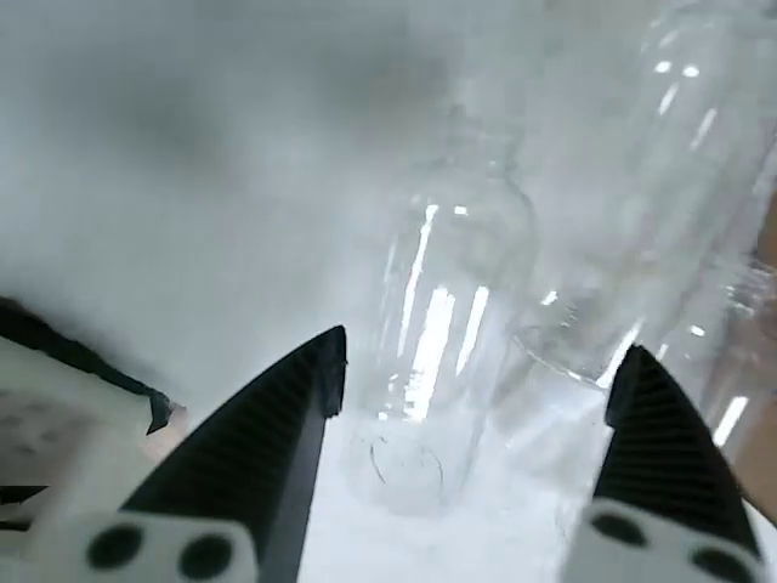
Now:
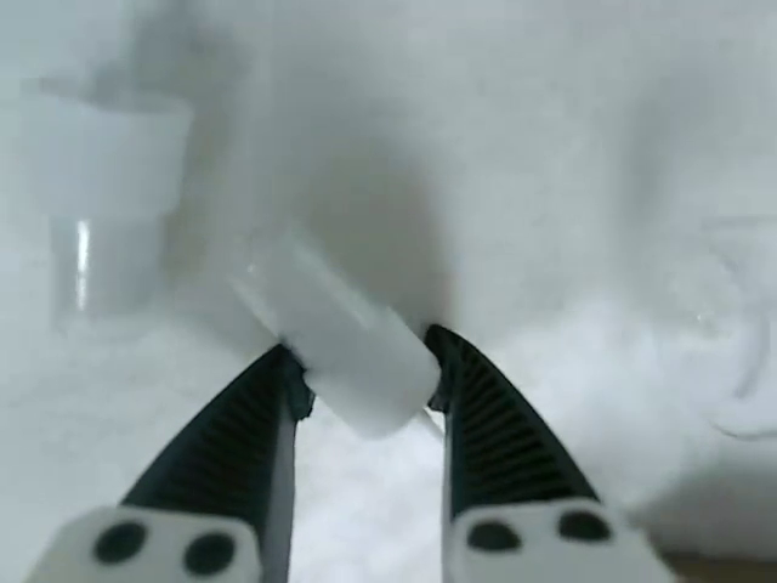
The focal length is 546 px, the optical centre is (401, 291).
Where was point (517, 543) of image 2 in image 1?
on the gripper
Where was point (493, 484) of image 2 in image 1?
on the gripper
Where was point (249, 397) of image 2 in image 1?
on the gripper
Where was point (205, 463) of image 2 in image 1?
on the gripper
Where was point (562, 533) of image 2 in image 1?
on the gripper
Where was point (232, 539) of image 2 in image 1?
on the gripper
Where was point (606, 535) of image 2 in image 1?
on the gripper
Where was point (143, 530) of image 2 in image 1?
on the gripper
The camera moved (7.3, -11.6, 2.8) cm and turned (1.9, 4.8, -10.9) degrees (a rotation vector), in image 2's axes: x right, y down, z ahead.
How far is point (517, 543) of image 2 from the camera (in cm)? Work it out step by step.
Match in image 1: it moves with the camera, so can't triangulate
Depth: about 7.7 cm
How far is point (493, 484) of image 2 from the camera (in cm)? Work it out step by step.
Match in image 1: it moves with the camera, so can't triangulate
Depth: about 9.0 cm
